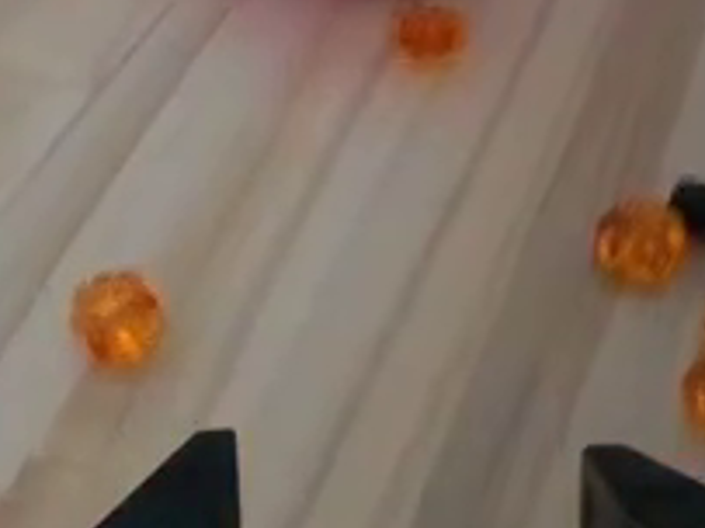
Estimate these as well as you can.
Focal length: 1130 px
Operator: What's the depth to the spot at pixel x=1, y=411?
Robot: 28.0 centimeters
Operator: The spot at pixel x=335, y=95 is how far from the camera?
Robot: 34.2 centimeters
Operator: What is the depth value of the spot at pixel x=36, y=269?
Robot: 30.6 centimeters
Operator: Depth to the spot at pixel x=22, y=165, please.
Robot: 32.9 centimeters
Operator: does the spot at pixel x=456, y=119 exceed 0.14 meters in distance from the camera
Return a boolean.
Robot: true
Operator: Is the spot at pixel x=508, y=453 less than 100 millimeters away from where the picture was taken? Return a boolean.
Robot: false
